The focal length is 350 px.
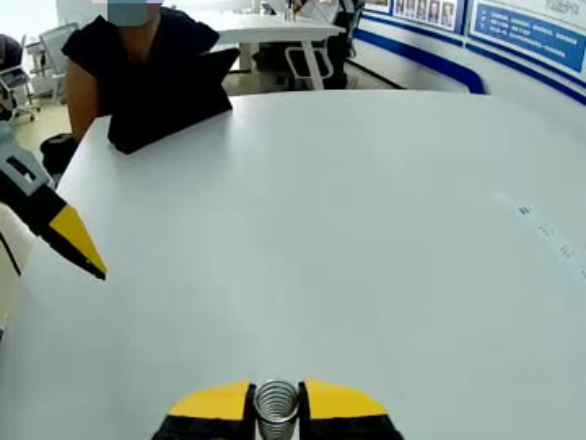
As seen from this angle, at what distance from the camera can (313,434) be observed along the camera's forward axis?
0.237 ft

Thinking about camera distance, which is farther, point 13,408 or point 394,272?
point 394,272

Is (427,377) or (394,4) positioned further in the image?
(394,4)

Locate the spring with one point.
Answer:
(274,419)

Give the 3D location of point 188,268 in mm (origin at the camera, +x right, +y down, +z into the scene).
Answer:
(-92, 42, 291)

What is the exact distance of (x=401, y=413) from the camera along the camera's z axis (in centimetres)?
19.2

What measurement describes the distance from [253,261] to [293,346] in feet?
0.304

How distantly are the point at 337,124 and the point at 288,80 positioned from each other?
2009 mm

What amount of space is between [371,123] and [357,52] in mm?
4001

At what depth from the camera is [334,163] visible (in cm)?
44.9

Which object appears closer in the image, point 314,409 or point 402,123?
point 314,409

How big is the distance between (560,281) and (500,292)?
9.6 centimetres

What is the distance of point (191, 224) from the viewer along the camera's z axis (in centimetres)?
33.9

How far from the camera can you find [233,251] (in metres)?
0.310

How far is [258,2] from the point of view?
2988mm

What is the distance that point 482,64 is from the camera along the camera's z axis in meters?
2.167

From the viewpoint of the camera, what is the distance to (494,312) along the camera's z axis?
256 mm

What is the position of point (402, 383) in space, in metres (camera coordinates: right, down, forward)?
(0.077, 0.112, 0.209)
